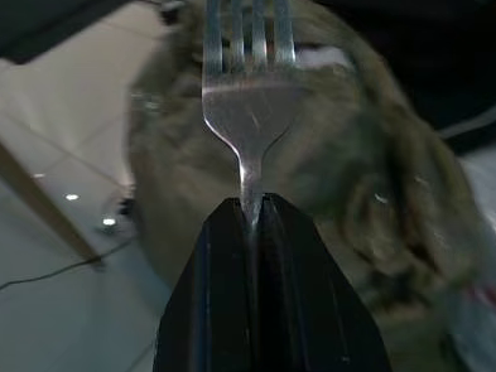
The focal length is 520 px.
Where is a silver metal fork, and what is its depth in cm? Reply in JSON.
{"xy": [251, 95], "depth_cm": 12.6}
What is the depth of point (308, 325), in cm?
7.1
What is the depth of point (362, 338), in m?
0.071
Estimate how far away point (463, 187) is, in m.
0.676
